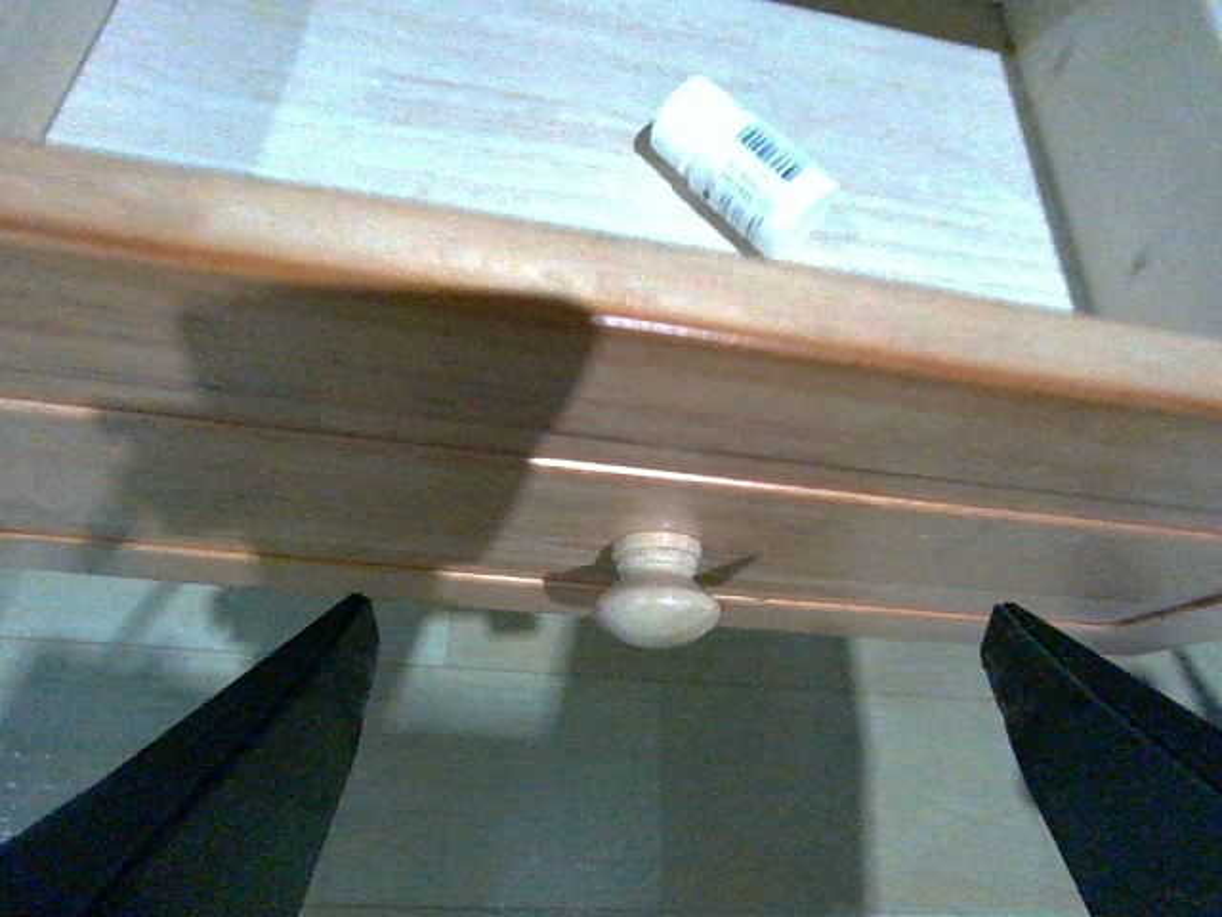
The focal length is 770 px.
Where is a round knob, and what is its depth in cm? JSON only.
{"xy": [655, 610], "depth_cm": 12.4}
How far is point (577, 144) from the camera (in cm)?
22.3
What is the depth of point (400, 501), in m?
0.123
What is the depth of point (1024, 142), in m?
0.263
